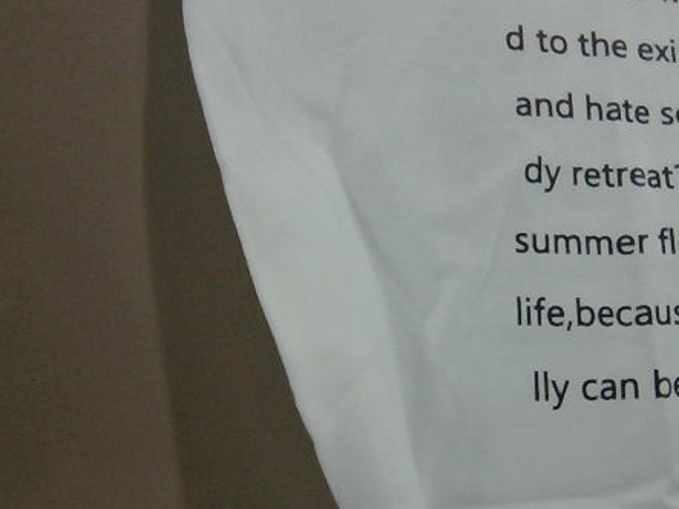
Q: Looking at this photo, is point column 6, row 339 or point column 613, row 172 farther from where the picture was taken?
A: point column 613, row 172
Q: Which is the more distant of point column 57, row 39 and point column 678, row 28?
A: The more distant is point column 678, row 28.
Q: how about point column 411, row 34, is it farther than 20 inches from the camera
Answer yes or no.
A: No
